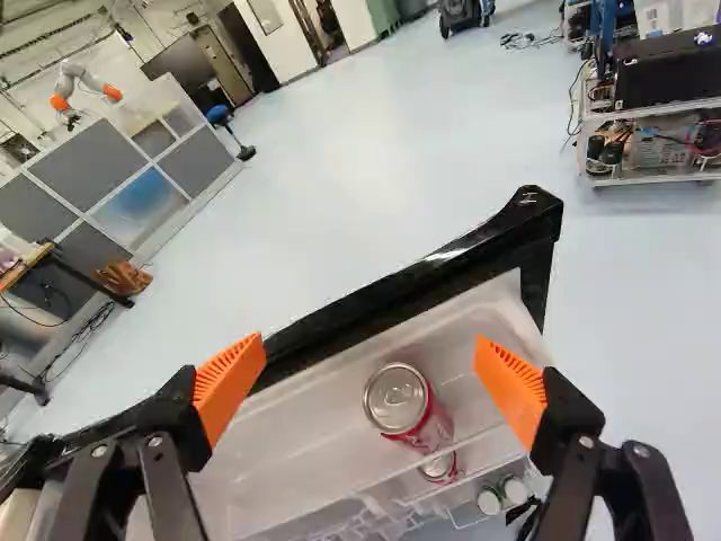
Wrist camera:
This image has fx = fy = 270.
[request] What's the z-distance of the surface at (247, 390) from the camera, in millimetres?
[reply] 156 mm
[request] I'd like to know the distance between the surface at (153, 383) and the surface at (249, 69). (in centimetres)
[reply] 793.9 cm
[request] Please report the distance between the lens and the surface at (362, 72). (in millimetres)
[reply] 4396 mm
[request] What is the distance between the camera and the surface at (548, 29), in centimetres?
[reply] 247.0 cm
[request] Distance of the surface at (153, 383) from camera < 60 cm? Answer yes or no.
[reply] No
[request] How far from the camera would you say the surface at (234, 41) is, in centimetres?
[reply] 610.6 cm
